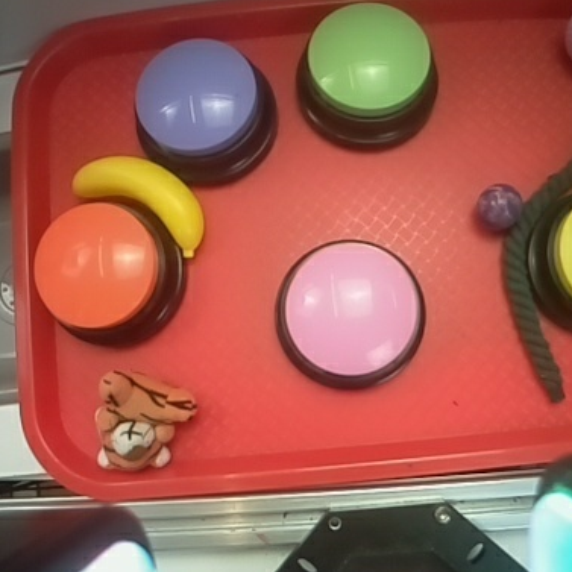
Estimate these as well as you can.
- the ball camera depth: 29 centimeters
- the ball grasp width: 3 centimeters
